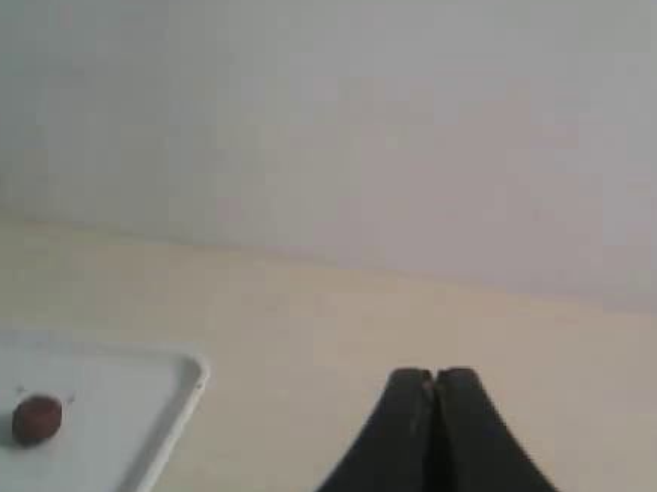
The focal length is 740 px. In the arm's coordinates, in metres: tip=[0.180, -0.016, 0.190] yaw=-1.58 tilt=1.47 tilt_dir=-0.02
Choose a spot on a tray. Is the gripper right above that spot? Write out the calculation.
Tray: pixel (83, 485)
Going straight down, the gripper lands: below the image
Error right in the image: about -0.154 m
Error up in the image: about 0.200 m
Image right, in the arm's axes = (cos(yaw), sin(yaw)) = (cos(-1.58), sin(-1.58)) = (-0.009, -1.000)
Image up, in the arm's axes = (-sin(yaw), cos(yaw)) = (1.000, -0.009)
Move = error right * image right + error up * image up = -0.154 * (-0.009, -1.000) + 0.200 * (1.000, -0.009) = (0.201, 0.152) m
Goal = tip + move = (0.180, -0.016) + (0.201, 0.152) = (0.381, 0.136) m
Distance to move = sqrt(0.201^2 + 0.152^2) = 0.252 m
Lined up (within 0.02 m)? 0.252 >= 0.02, so no
